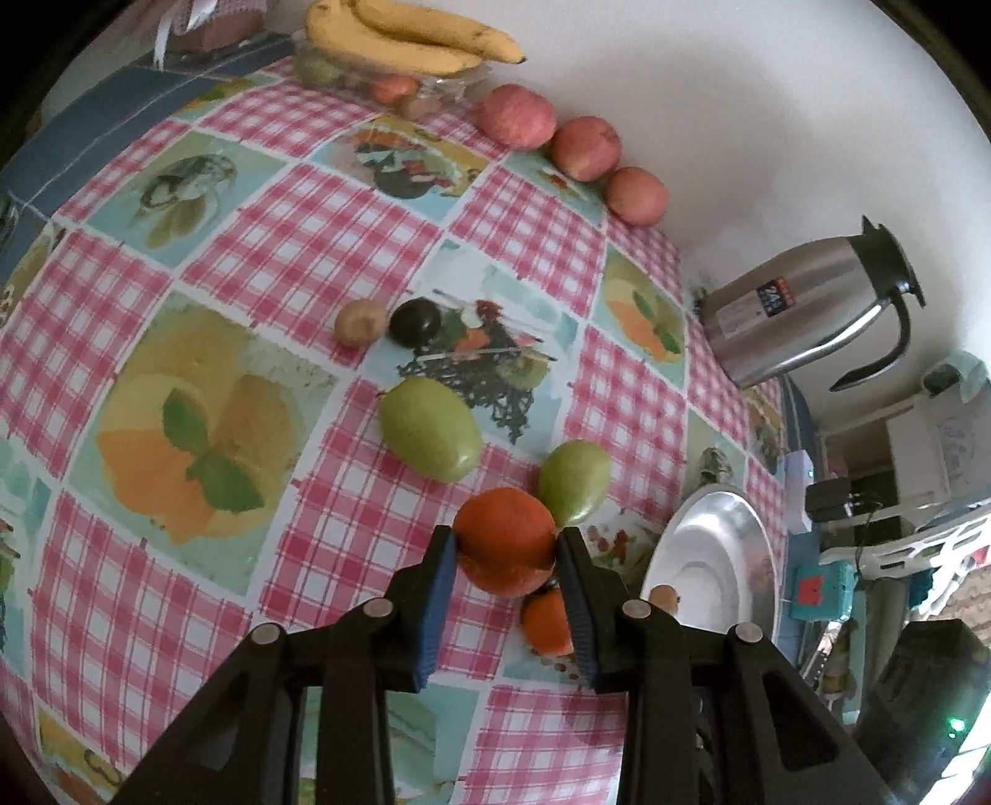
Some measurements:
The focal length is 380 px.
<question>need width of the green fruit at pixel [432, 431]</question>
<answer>About 0.050 metres.</answer>
